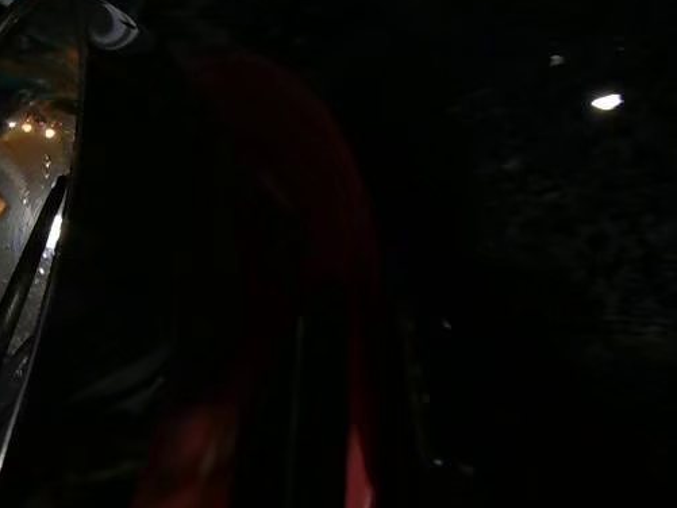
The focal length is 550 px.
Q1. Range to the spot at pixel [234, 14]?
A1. 0.244 meters.

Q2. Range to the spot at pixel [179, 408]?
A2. 0.079 meters.

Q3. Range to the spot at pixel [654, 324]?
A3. 0.109 meters.

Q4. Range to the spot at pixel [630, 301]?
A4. 0.113 meters.

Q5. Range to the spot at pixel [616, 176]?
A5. 0.119 meters.

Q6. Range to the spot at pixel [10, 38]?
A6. 0.182 meters.

